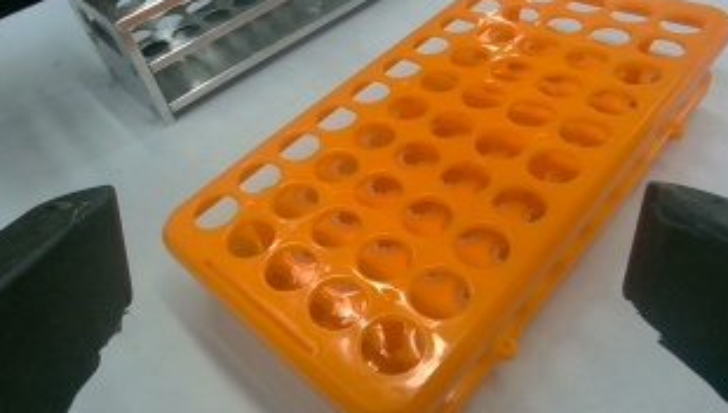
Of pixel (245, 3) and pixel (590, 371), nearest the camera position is pixel (590, 371).
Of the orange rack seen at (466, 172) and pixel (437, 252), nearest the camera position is pixel (437, 252).
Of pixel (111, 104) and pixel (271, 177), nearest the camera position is pixel (271, 177).
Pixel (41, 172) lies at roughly 0.309 m from the camera.
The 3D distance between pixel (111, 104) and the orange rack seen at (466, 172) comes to 0.275 m.
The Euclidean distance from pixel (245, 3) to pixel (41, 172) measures 0.168 m.
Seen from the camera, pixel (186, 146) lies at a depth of 0.307 m.
